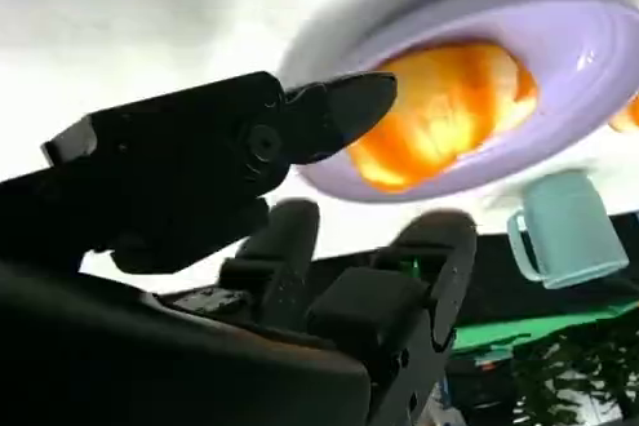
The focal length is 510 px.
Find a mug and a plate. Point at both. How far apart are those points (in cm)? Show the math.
Mug: at (576, 243), depth ≈ 43.7 cm
Plate: at (590, 48), depth ≈ 25.8 cm
Difference in the image plane ≈ 11.8 cm
Depth difference = 43.7 − 25.8 = 17.9 cm
Straight-line distance = √(difference in the image plane² + depth difference²) = √(11.8² + 17.9²) = 21.4 cm
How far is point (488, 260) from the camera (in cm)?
93.9
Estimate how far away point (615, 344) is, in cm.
389.1
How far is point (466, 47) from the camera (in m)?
0.23
